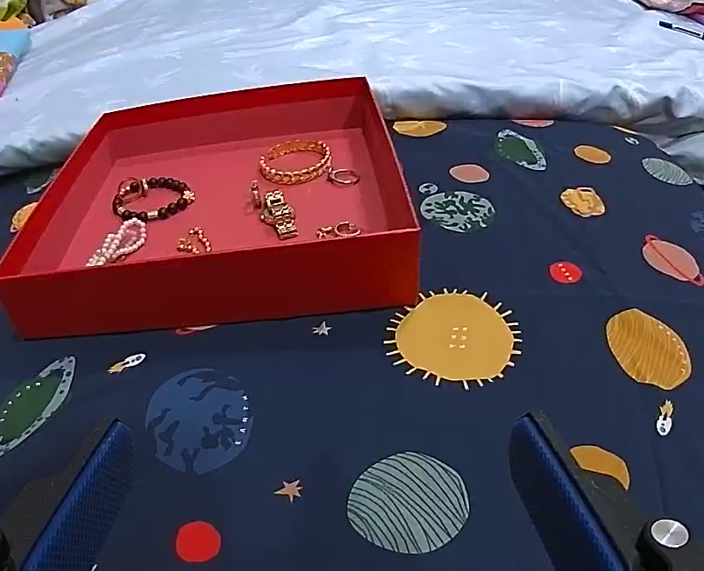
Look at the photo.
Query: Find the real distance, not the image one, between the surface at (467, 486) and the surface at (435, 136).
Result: In the real scene, the surface at (467, 486) and the surface at (435, 136) are separated by 321 millimetres, point to point.
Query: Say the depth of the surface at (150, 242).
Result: The surface at (150, 242) appears at a camera distance of 358 millimetres.
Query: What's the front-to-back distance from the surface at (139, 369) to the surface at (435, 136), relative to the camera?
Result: From the viewpoint, the surface at (435, 136) is farther than the surface at (139, 369) by approximately 186 millimetres.
